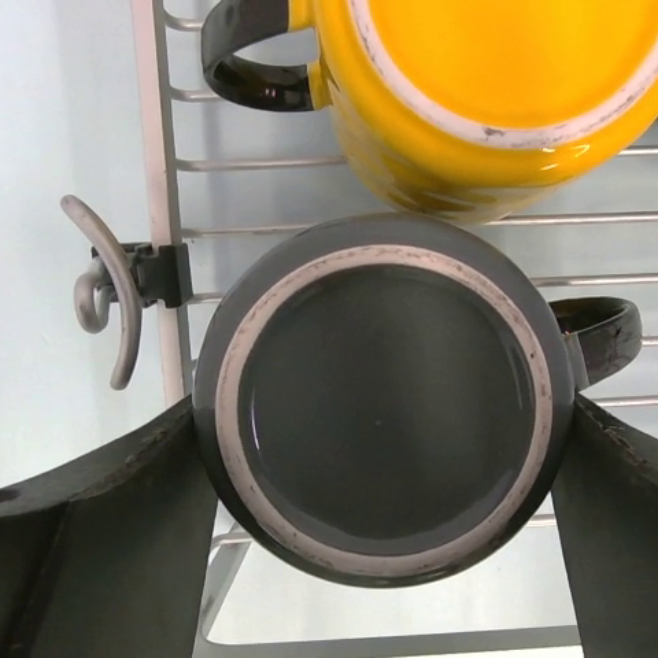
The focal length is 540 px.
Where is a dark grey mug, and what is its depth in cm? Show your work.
Pixel: (390, 376)
Opposite edges: (209, 325), (554, 474)
Size in the image = sqrt((554 - 209)**2 + (474 - 325)**2) = 376 px
True size ~ 8.1 cm
Depth = focal length * true size / size in the image = 540 * 8.1 / 376 = 11.6 cm
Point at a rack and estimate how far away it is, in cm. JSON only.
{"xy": [155, 23], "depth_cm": 16.3}
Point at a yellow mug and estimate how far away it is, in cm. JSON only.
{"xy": [469, 106], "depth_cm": 10.7}
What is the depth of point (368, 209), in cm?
23.5
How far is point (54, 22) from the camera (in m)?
0.220
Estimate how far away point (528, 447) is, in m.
0.116
